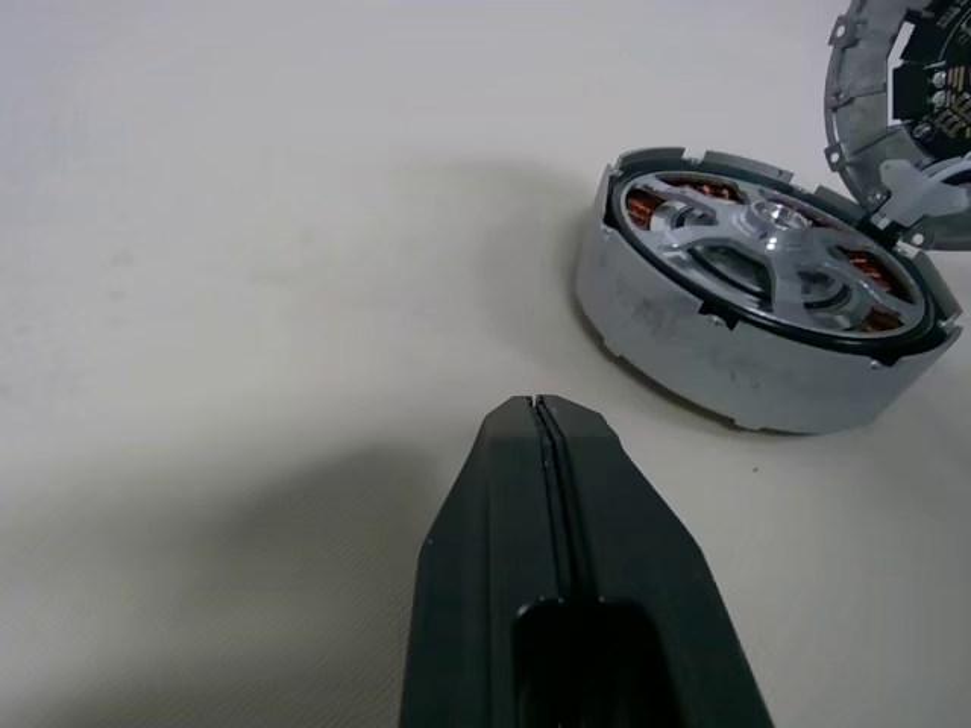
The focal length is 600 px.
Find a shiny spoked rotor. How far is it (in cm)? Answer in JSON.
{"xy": [760, 249], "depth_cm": 15.1}
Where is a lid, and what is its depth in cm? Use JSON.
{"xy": [898, 114], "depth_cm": 14.7}
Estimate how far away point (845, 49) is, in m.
0.149
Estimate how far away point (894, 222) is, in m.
0.155
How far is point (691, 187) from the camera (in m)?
0.176
